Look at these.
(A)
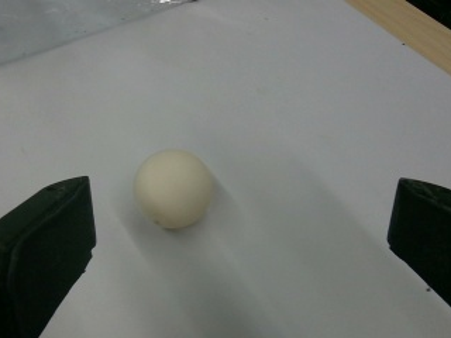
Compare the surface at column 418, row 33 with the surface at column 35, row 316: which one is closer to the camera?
surface at column 35, row 316

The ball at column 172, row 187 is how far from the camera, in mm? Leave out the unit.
138

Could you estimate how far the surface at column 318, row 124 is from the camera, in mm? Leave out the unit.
212

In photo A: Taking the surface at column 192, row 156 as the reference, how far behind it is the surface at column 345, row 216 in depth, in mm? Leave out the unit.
30

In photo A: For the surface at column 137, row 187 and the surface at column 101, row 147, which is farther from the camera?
surface at column 101, row 147

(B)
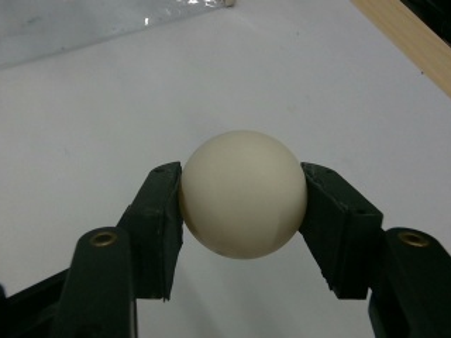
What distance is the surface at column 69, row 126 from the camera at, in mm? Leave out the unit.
193

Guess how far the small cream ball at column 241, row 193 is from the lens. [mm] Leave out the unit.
82

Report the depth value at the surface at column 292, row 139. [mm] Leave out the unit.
223

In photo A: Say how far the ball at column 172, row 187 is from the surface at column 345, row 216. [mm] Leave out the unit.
104

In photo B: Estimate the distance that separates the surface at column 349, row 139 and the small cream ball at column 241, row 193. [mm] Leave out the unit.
177

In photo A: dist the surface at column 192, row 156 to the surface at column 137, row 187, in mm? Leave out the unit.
30

